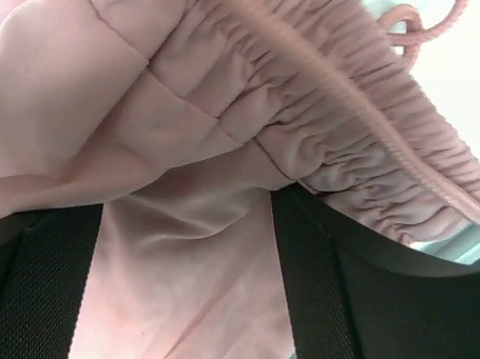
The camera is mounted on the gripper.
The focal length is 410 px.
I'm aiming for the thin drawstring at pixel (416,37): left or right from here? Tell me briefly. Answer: Right, no doubt.
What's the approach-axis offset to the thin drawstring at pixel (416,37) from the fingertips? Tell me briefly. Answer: Roughly 0.037 m ahead of the tips.
